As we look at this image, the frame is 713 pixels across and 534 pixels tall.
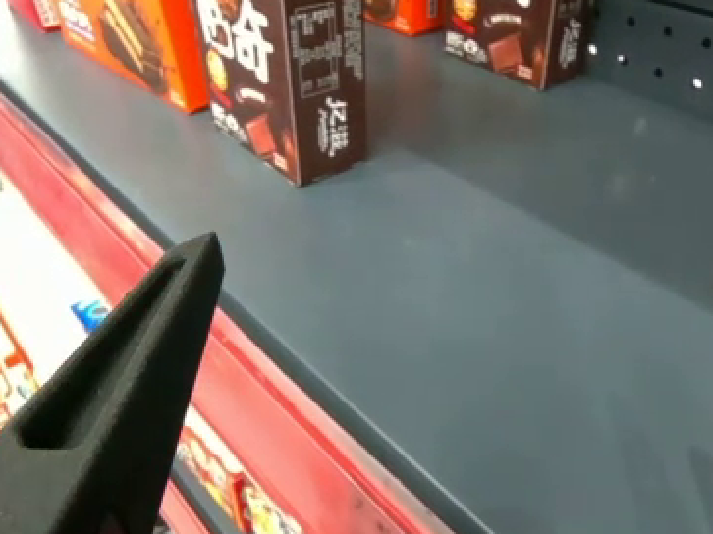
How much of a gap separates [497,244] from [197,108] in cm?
19.9

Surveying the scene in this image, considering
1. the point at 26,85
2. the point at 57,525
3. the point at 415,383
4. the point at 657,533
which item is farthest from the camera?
the point at 26,85

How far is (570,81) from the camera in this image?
378 mm

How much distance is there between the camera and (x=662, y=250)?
254mm

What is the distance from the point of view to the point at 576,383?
20.7cm

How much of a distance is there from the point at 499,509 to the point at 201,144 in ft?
0.784

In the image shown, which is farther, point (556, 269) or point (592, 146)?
point (592, 146)

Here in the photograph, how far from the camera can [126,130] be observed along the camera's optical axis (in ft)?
1.166

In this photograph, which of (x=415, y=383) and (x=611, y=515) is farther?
(x=415, y=383)

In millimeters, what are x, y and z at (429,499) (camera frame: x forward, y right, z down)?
(181, 21, 66)

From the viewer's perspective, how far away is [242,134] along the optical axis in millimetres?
330

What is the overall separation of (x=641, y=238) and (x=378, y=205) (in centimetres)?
11.5

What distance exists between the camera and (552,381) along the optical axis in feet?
0.683

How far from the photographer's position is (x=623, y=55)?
374mm

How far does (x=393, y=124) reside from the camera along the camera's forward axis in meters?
0.343

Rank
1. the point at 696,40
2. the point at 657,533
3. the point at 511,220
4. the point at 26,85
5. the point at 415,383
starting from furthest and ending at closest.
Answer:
the point at 26,85, the point at 696,40, the point at 511,220, the point at 415,383, the point at 657,533

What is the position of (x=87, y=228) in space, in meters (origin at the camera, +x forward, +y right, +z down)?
(0.331, -0.130, -0.019)

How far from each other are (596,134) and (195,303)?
0.271 m

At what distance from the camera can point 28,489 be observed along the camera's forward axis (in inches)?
2.94

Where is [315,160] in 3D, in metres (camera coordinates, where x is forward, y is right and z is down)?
(0.305, -0.018, -0.050)

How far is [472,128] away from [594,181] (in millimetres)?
74

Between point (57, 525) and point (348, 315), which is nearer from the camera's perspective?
point (57, 525)

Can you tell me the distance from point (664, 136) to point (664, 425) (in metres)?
0.186
